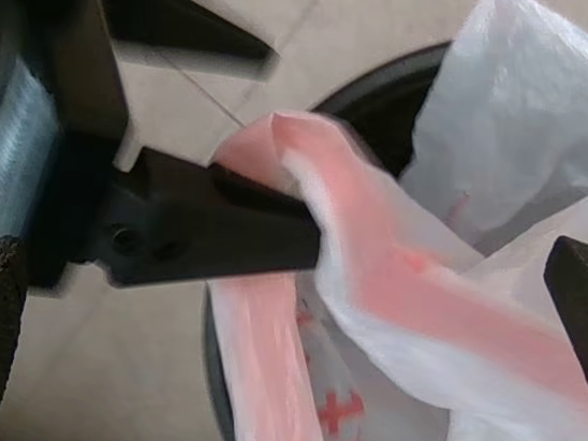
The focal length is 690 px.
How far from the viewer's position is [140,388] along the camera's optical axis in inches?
24.70

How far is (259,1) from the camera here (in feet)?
1.876

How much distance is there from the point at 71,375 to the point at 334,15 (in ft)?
1.333

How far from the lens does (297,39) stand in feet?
1.854

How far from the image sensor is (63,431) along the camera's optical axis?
25.92 inches

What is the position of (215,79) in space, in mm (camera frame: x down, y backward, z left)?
(-116, -588, 68)

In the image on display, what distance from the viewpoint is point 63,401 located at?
65.5cm

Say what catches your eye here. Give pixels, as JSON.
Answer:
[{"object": "bag", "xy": [544, 175]}]

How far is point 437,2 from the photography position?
0.530 meters

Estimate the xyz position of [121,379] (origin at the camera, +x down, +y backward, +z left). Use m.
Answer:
(0.150, -0.633, 0.164)

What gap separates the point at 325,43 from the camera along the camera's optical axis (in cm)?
55.7

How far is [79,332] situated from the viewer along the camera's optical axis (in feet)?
2.112
